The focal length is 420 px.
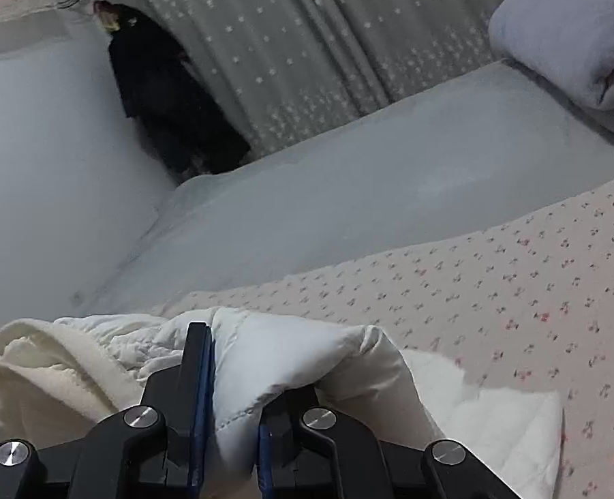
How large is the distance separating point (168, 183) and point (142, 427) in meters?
2.607

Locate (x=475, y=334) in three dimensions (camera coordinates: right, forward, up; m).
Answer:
(0.176, 0.408, -0.087)

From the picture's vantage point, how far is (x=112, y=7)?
83.69 inches

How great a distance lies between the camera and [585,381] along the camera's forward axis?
290 mm

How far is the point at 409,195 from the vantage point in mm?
758

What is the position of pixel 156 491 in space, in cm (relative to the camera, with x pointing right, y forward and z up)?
(-2.6, 6.7, -4.6)

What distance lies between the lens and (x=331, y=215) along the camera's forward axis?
83.9cm

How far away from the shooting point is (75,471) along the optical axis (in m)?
0.060

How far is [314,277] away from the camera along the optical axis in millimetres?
664

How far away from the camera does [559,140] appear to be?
0.633 meters

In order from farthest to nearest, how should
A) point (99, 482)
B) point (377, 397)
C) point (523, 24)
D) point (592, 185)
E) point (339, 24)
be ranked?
point (339, 24), point (523, 24), point (592, 185), point (377, 397), point (99, 482)

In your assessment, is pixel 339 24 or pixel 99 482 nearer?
pixel 99 482

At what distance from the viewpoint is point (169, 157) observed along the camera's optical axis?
2.371 metres

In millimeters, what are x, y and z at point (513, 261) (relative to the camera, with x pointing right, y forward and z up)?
(252, 472, -16)

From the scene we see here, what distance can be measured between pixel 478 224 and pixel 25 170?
6.121ft

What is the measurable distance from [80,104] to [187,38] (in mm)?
756

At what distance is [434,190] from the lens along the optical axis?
0.725m

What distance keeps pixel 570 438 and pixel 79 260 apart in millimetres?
1981

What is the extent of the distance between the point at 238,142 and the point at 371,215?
1891mm

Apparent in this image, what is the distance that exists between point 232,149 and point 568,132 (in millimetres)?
2091

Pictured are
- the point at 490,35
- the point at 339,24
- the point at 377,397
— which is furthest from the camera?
the point at 339,24

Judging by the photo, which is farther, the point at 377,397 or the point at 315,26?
the point at 315,26

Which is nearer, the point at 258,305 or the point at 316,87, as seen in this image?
the point at 258,305
